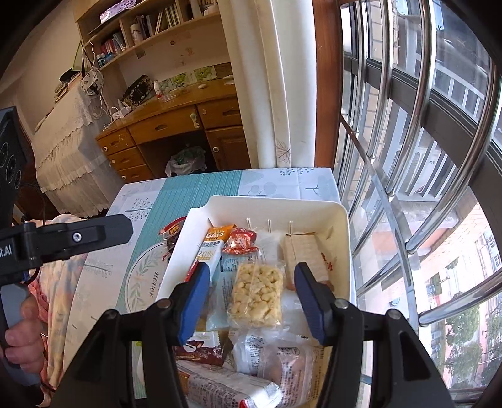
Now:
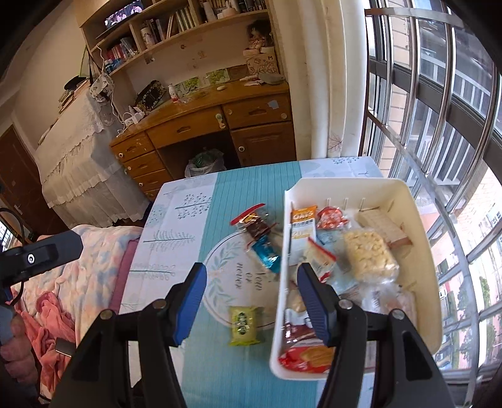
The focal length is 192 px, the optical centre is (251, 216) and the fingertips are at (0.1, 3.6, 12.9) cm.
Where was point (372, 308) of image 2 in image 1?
[248, 356]
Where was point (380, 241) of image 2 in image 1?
[277, 283]
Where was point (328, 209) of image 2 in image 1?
[236, 232]
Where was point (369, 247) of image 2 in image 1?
[256, 289]
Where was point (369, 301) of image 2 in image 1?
[243, 348]
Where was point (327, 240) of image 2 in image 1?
[229, 266]
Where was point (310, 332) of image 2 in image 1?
[187, 355]
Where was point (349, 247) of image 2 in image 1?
[236, 283]
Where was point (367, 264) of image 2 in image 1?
[241, 309]
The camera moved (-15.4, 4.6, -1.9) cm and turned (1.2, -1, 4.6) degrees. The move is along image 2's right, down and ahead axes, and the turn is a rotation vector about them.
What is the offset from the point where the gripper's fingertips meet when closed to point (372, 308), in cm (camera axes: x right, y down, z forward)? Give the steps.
In image 1: (248, 356)
Lens distortion: too large to triangulate
Depth ≈ 20.2 cm
Right of the camera ≈ 16.6 cm
Down from the camera ≈ 12.7 cm
Offset = (right, down, depth) - fingertips = (16.6, 12.7, 20.2) - (0.1, 3.6, 12.9) = (16.5, 9.1, 7.3) cm
Would the fingertips close on that exact spot? no
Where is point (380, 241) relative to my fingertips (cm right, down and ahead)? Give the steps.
In image 1: (277, 283)
Lens distortion: too large to triangulate
Depth ≈ 23.9 cm
Right of the camera ≈ 19.3 cm
Down from the camera ≈ 3.8 cm
Offset = (right, down, depth) - fingertips = (19.3, 3.8, 23.9) - (0.1, 3.6, 12.9) = (19.2, 0.2, 11.0) cm
Would the fingertips close on that exact spot? no
